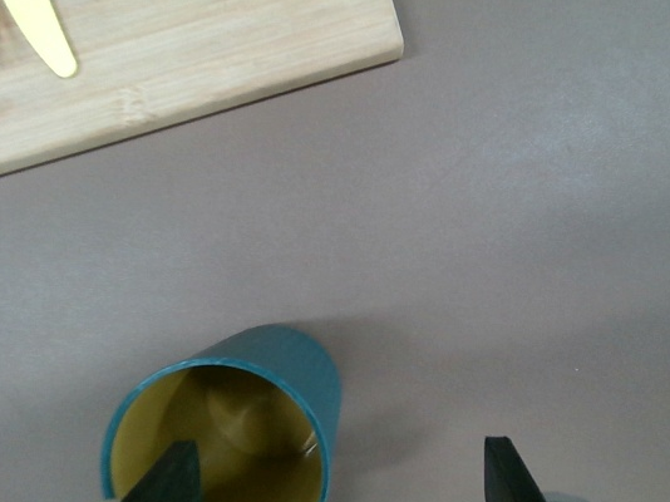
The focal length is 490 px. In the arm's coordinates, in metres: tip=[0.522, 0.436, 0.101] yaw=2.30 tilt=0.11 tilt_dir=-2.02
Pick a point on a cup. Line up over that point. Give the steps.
Cup: at (255, 399)
Where the gripper would land: (361, 377)
Error right in the image ≈ -0.057 m
Error up in the image ≈ -0.012 m
Image right, in the arm's axes = (cos(yaw), sin(yaw)) = (cos(2.30), sin(2.30)) = (-0.666, 0.746)
Image up, in the arm's axes = (-sin(yaw), cos(yaw)) = (-0.746, -0.666)
Move = error right * image right + error up * image up = -0.057 * (-0.666, 0.746) + (-0.012) * (-0.746, -0.666) = (0.047, -0.035) m
Goal = tip + move = (0.522, 0.436) + (0.047, -0.035) = (0.569, 0.401) m
Length of the move = sqrt(0.047^2 + (-0.035)^2) = 0.059 m
Lined up already (within 0.02 m)? 0.059 >= 0.02, so no
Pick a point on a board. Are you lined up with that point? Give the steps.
Board: at (177, 45)
Where the gripper would land: (361, 377)
Error right in the image ≈ -0.088 m
Error up in the image ≈ 0.172 m
Image right, in the arm's axes = (cos(yaw), sin(yaw)) = (cos(2.30), sin(2.30)) = (-0.666, 0.746)
Image up, in the arm's axes = (-sin(yaw), cos(yaw)) = (-0.746, -0.666)
Move = error right * image right + error up * image up = -0.088 * (-0.666, 0.746) + 0.172 * (-0.746, -0.666) = (-0.070, -0.180) m
Goal = tip + move = (0.522, 0.436) + (-0.070, -0.180) = (0.452, 0.256) m
Length of the move = sqrt((-0.070)^2 + (-0.180)^2) = 0.193 m
Lined up (within 0.02 m)? 0.193 >= 0.02, so no
